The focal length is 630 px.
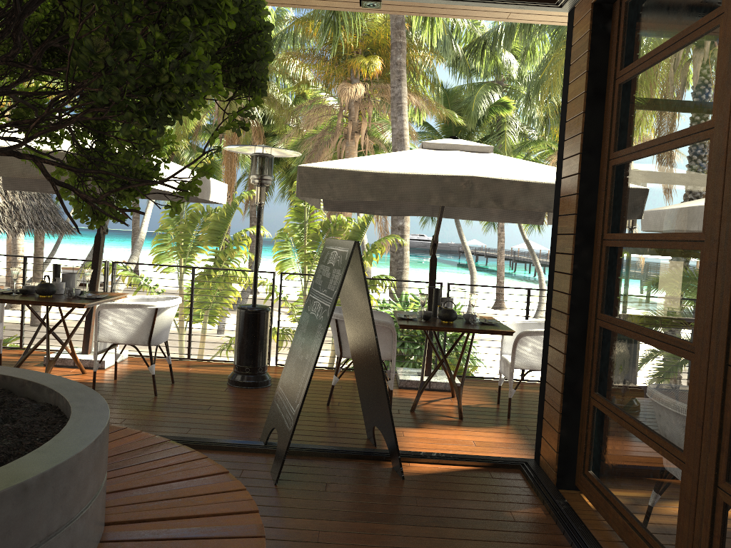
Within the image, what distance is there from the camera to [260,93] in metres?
1.72

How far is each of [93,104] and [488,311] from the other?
35.3 metres

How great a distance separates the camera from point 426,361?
20.5ft

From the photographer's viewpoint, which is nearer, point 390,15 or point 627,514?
point 627,514

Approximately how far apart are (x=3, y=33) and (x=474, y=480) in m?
3.32

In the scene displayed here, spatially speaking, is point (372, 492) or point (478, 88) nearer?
point (372, 492)

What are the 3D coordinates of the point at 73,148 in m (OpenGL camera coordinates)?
(-1.24, 0.48, -2.69)

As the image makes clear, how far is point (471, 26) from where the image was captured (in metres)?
23.0

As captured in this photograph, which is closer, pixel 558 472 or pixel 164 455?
pixel 164 455

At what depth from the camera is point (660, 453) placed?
2.76 meters

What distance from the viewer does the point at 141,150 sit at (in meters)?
1.26

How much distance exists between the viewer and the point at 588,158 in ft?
12.0

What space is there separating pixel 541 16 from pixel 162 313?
3.66 metres

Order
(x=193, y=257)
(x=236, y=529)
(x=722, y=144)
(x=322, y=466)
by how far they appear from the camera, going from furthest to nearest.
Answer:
(x=193, y=257) → (x=322, y=466) → (x=722, y=144) → (x=236, y=529)

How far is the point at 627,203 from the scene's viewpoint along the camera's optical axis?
331 cm

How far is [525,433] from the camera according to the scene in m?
4.83

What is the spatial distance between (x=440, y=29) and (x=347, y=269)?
490 inches

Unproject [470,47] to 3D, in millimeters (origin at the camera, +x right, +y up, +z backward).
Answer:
(3832, 7809, -23037)

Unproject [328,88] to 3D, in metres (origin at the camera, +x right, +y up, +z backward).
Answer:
(-1.26, 5.94, -21.62)

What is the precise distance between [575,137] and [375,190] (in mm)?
1312

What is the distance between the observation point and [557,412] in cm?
376

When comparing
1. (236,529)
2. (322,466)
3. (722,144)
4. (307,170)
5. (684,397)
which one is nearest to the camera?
(236,529)

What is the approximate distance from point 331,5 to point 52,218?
16.0m
